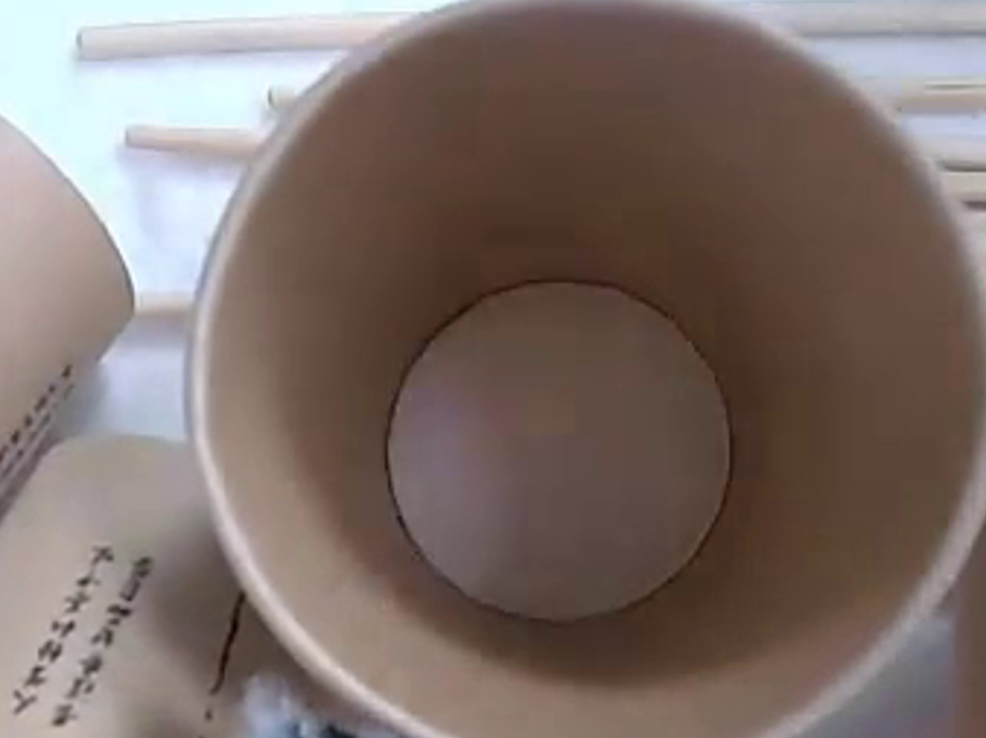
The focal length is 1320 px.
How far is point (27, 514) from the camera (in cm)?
15.7
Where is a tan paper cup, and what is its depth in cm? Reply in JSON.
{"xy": [579, 278], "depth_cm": 20.0}
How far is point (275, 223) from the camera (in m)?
0.13
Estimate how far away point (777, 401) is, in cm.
16.7
